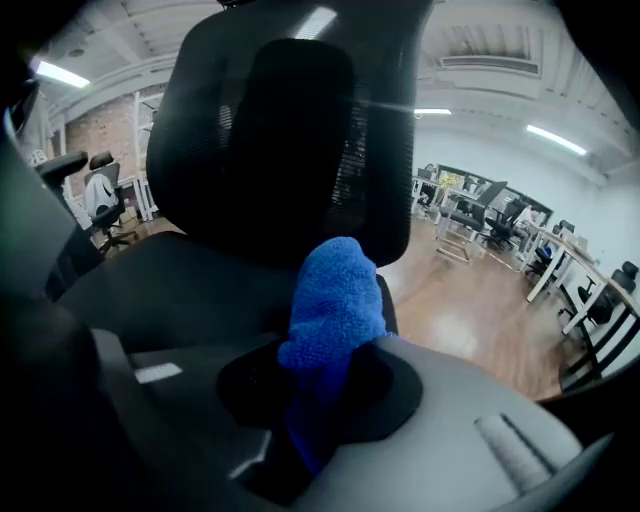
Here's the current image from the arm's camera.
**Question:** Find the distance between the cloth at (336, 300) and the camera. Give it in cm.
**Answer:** 8.7 cm

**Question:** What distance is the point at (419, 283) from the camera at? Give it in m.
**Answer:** 1.032 m

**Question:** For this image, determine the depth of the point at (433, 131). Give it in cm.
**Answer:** 256.9 cm

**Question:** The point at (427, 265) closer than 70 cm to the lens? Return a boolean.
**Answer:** false

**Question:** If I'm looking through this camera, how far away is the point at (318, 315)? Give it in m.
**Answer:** 0.086 m

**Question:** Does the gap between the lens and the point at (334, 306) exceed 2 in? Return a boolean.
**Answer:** true

